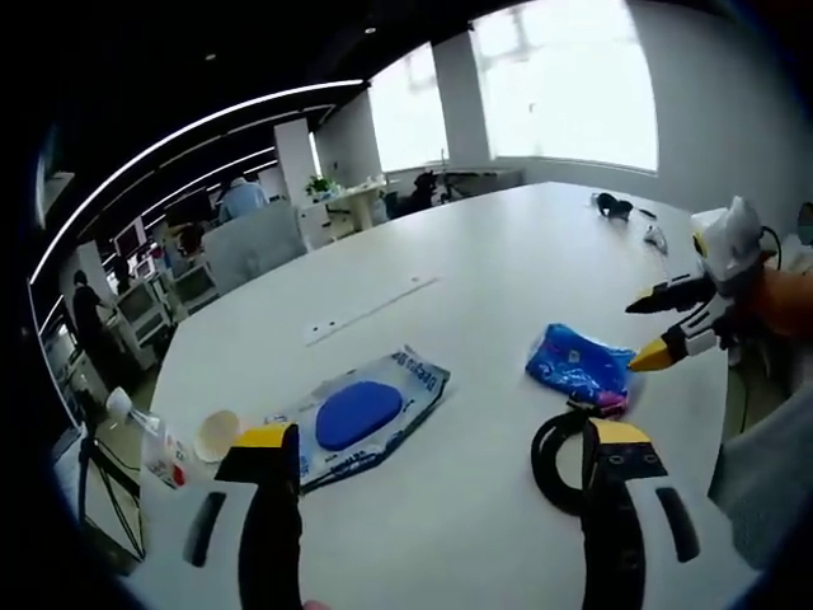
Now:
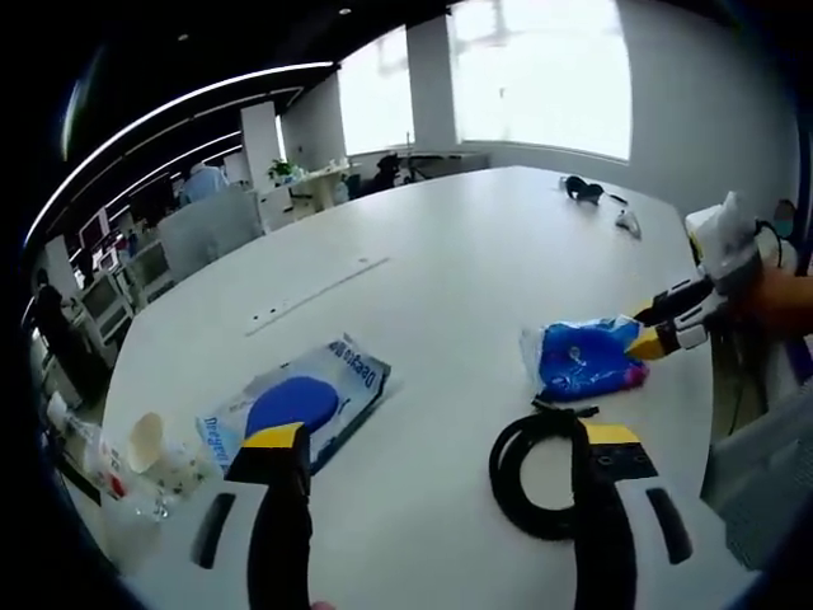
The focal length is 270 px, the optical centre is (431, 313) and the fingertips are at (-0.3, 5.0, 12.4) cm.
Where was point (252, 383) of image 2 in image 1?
[319, 387]
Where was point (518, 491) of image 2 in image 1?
[558, 478]
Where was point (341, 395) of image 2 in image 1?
[404, 397]
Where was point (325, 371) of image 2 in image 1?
[390, 377]
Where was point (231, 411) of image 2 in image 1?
[301, 411]
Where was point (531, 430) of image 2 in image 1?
[564, 426]
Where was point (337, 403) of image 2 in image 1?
[401, 404]
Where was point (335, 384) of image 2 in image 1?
[400, 388]
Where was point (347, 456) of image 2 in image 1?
[410, 450]
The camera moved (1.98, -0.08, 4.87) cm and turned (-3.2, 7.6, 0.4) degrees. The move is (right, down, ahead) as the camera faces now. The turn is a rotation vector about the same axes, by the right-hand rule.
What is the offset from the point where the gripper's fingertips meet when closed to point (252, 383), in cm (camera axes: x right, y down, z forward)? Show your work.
Same point in image 1: (319, 387)
Lens distortion: too large to triangulate
Depth ≈ 25.2 cm
Right of the camera ≈ -20.7 cm
Down from the camera ≈ 8.0 cm
From the fingertips = (right, down, depth) - fingertips = (-20.7, 8.0, 25.2) - (-0.3, 5.0, 12.4) = (-20.4, 3.0, 12.8) cm
Is that point where the fingertips would close? no
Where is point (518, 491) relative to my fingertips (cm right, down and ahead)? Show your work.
Same point in image 1: (558, 478)
Lens distortion: significant, but it mostly cancels in the depth
Without the rotation = (558, 478) rotated by (3.2, -7.6, -0.4) degrees = (514, 450)
Parallax in y = 450 - 491 = -41 px
Pixels from centre = 450 - 313 = 137 px
Depth = (focal length × move down - pixels from centre × move ahead) / parallax = (270 × (-0.08) - 137 × 4.87) / (-41) = (-21.6 - 667.19) / (-41) = -688.79 / (-41) = 16.8 cm
Right of the camera ≈ 6.8 cm
Down from the camera ≈ 13.8 cm
From the fingertips = (right, down, depth) - fingertips = (6.8, 13.8, 16.8) - (-0.3, 5.0, 12.4) = (7.1, 8.8, 4.4) cm
Is that point where the fingertips would close? no
